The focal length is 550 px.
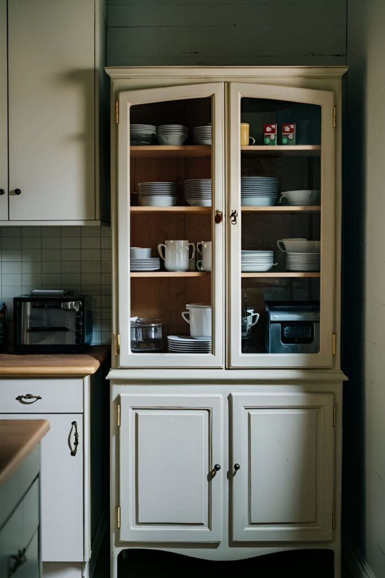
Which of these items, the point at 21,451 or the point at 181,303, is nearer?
the point at 21,451

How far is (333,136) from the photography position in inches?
86.0

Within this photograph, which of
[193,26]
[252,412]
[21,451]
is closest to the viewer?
[21,451]

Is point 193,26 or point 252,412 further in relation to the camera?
point 193,26

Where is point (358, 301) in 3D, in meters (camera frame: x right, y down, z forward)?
(0.72, 0.05, 2.38)

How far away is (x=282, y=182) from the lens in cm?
222

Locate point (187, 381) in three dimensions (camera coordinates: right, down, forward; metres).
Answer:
(-0.02, 0.37, 2.20)

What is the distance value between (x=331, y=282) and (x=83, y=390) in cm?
107

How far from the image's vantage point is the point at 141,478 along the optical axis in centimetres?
221

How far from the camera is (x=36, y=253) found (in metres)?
2.70

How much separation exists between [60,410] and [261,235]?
1.06 m

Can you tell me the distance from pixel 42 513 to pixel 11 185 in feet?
4.41

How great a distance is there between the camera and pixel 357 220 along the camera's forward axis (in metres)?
2.40

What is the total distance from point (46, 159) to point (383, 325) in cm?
151

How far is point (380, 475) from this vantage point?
6.80 ft

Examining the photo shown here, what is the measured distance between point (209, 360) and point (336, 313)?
54cm

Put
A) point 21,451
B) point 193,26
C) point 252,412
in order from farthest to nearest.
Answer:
1. point 193,26
2. point 252,412
3. point 21,451

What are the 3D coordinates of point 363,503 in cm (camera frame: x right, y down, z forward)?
(71, 89, 229)

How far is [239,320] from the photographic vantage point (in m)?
2.21

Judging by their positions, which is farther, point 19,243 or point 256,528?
point 19,243

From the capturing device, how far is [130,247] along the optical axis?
2250 mm

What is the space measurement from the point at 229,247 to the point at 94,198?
24.2 inches

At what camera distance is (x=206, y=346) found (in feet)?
7.34
